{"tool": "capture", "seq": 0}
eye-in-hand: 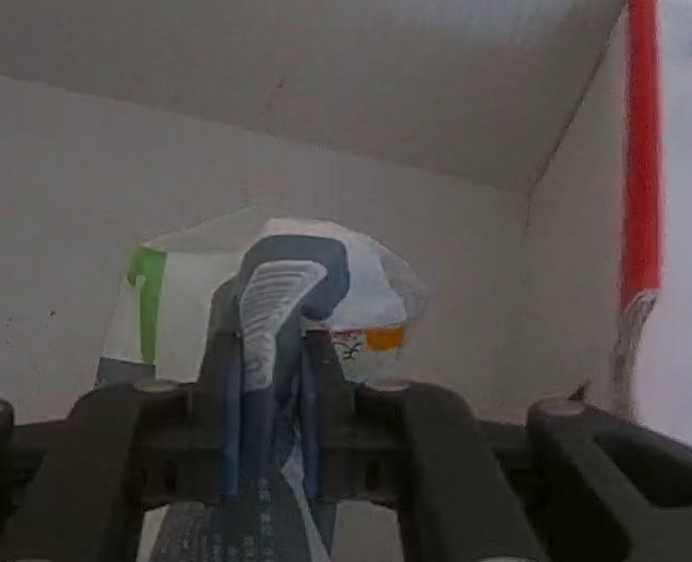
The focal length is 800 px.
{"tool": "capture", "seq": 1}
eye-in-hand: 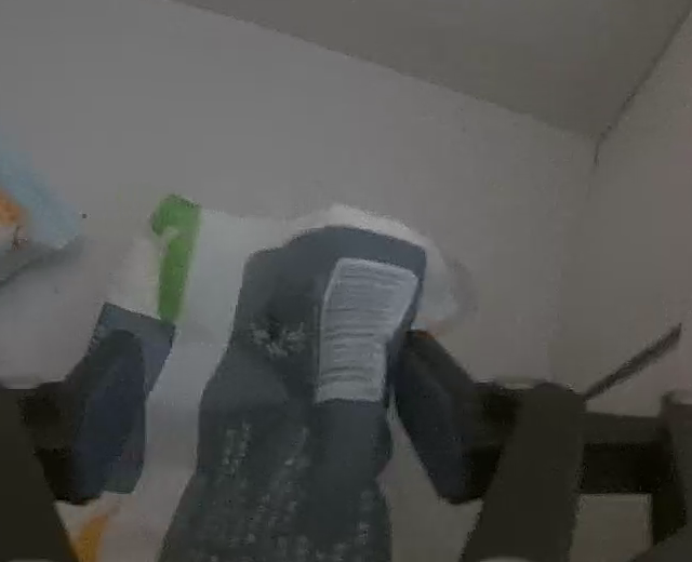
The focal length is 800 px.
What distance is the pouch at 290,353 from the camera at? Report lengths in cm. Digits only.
15
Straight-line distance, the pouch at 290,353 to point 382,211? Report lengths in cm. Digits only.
10
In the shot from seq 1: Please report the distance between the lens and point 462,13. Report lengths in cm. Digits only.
22
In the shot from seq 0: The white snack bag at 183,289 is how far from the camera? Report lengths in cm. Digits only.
18
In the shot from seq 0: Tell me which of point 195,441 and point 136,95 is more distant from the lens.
point 136,95
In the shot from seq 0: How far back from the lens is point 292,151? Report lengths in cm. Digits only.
28
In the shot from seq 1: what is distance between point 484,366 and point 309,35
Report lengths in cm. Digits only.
12
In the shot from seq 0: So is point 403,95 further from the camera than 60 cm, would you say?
no
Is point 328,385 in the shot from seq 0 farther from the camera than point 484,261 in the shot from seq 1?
no
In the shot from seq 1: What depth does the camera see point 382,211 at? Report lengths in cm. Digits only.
24
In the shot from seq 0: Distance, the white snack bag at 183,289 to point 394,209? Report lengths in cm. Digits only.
11
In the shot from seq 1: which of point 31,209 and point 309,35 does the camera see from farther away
point 309,35
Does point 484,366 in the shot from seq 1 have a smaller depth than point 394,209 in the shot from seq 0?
yes
